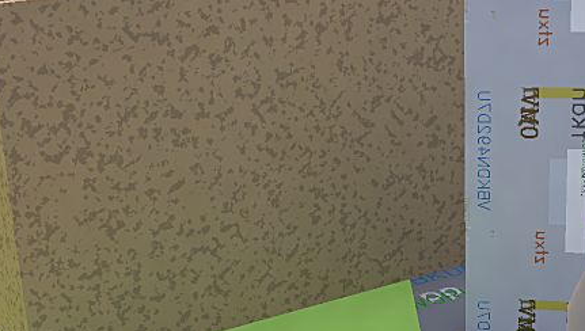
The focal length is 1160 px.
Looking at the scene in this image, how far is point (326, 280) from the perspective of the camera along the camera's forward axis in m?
0.59

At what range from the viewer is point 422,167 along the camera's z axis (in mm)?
603

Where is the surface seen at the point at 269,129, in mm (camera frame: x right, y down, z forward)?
(-11, -17, 552)

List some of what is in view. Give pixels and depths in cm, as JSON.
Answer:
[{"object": "box", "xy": [565, 110], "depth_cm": 49.1}]

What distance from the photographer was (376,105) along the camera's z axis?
22.83 inches

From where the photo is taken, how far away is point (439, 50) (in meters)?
0.59

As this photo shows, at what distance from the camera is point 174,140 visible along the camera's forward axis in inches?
20.83

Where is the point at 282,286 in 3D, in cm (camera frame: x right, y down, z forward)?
(-0.5, 6.1, 57.7)

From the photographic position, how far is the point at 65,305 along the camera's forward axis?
0.52m

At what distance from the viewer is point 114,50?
50.5 centimetres

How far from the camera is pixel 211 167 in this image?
21.32 inches
